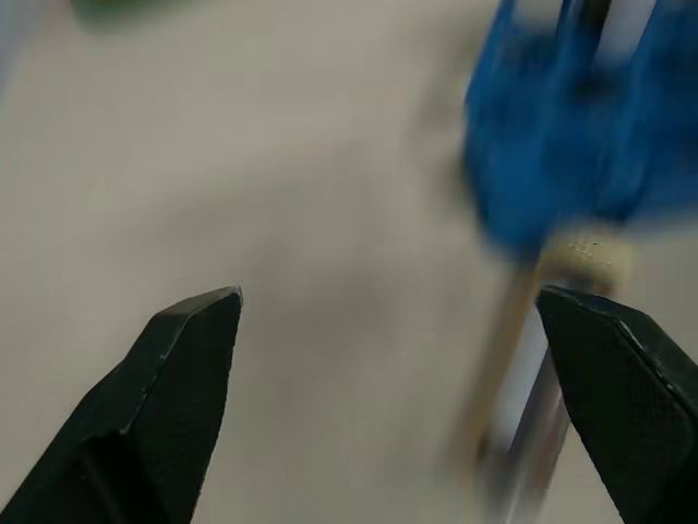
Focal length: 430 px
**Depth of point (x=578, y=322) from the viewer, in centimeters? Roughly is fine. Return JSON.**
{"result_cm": 8}

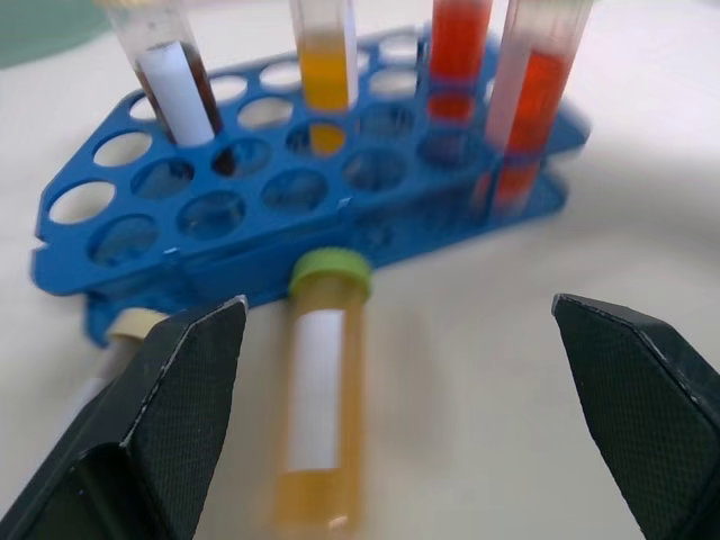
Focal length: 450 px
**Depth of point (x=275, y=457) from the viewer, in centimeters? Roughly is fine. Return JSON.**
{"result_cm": 16}

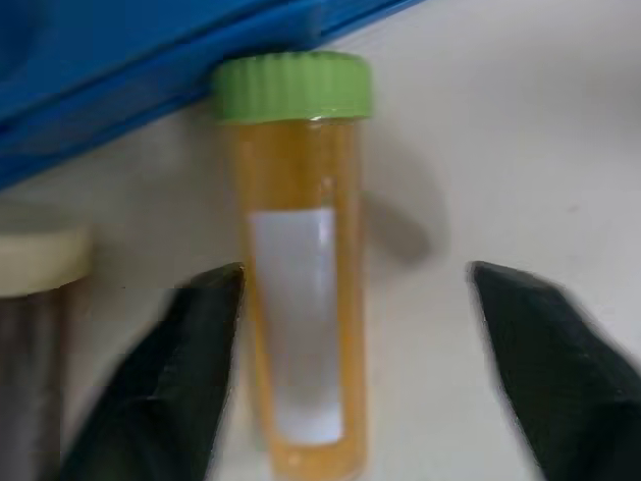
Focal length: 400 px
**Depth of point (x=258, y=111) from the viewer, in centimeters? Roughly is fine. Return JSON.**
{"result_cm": 8}

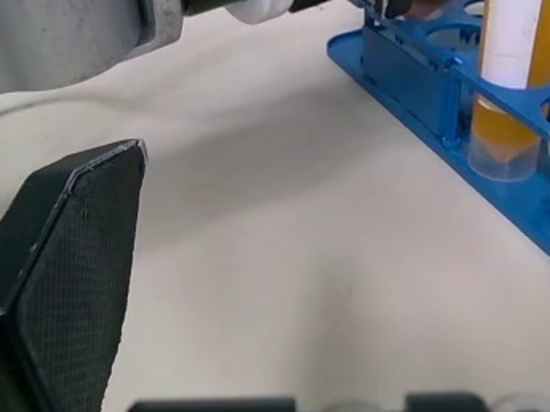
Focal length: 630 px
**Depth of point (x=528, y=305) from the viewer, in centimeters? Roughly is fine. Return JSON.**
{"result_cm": 20}

